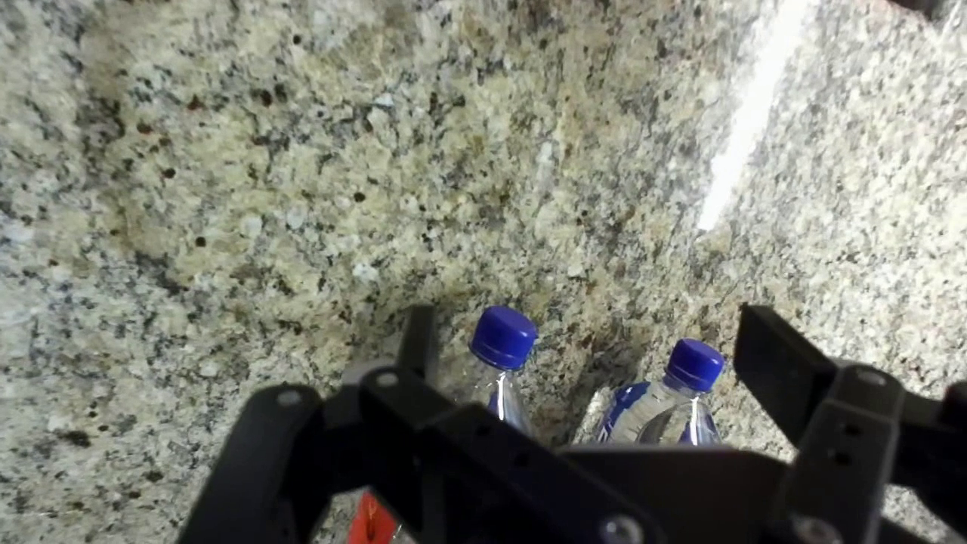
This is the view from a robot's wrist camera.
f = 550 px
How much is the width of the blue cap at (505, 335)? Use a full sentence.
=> For the blue cap at (505, 335), the width is 1.2 inches.
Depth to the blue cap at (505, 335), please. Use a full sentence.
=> The camera sees the blue cap at (505, 335) at a depth of 10.9 inches.
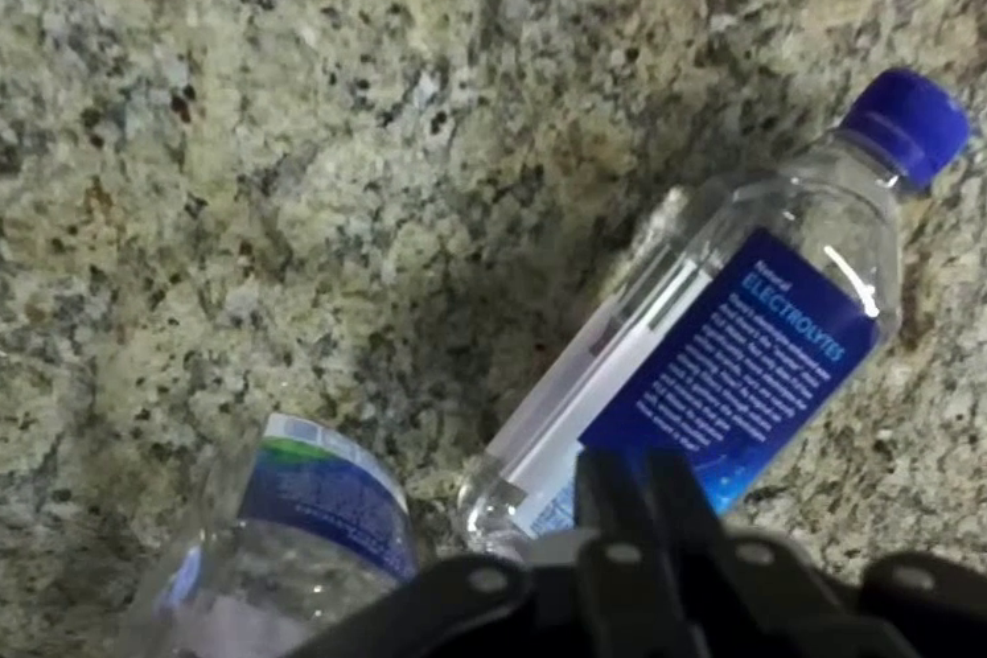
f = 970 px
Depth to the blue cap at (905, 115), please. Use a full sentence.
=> The camera sees the blue cap at (905, 115) at a depth of 10.0 inches.
